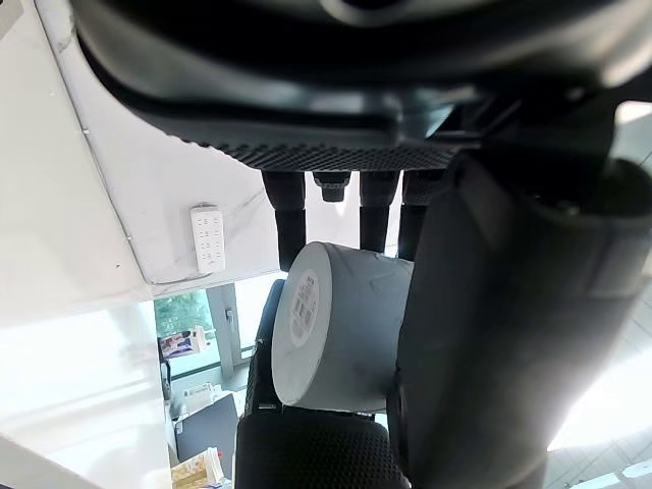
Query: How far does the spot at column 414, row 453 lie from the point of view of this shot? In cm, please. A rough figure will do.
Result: ~7 centimeters
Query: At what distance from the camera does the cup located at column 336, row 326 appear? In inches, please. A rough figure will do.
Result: ~3 inches
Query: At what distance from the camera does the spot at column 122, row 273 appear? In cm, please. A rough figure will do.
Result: ~67 centimeters
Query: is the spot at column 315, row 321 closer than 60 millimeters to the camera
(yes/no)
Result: No
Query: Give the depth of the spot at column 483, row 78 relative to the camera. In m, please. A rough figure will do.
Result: ~0.05 meters
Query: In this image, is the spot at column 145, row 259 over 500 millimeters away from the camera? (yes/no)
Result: Yes
